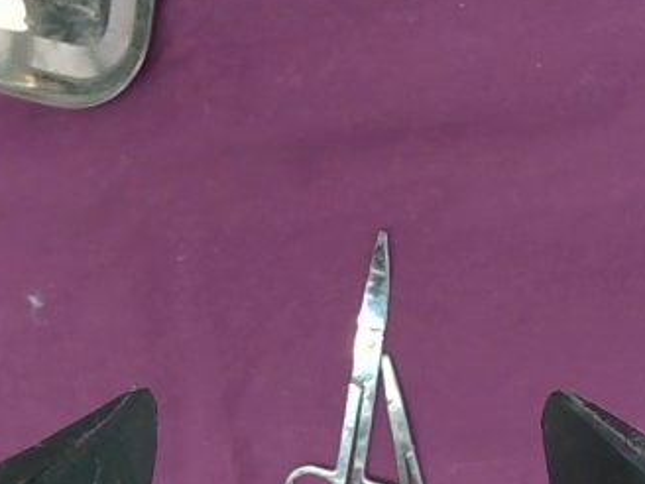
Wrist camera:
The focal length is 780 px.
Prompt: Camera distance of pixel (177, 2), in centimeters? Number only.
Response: 29.6

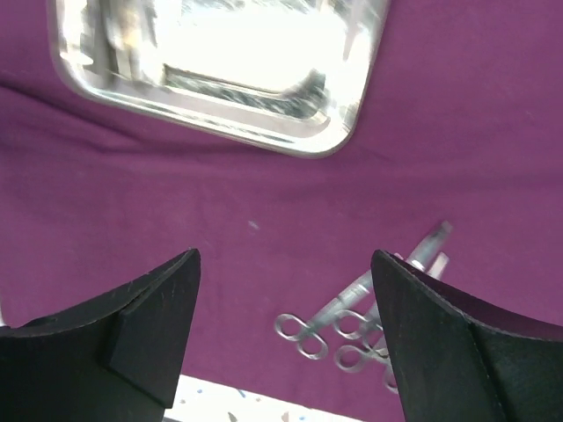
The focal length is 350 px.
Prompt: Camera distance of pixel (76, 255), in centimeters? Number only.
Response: 36.3

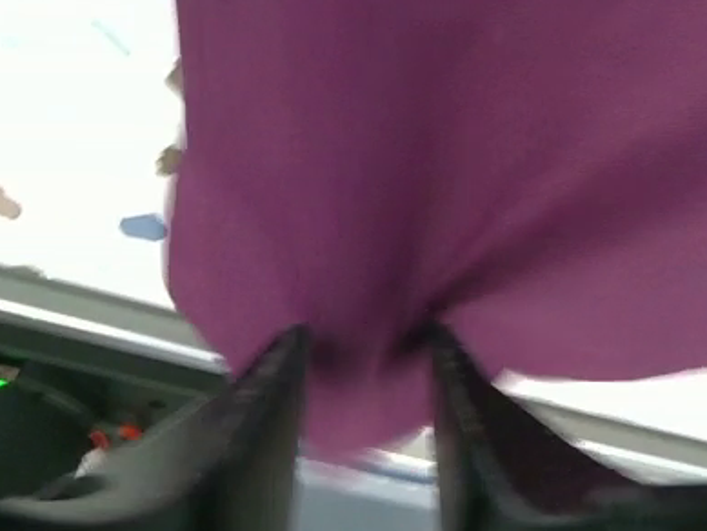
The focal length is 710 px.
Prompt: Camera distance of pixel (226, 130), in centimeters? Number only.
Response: 15.9

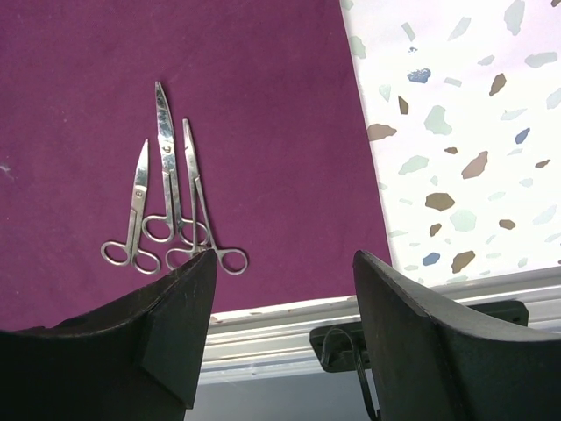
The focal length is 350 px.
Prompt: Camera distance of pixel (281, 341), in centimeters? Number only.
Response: 37.0

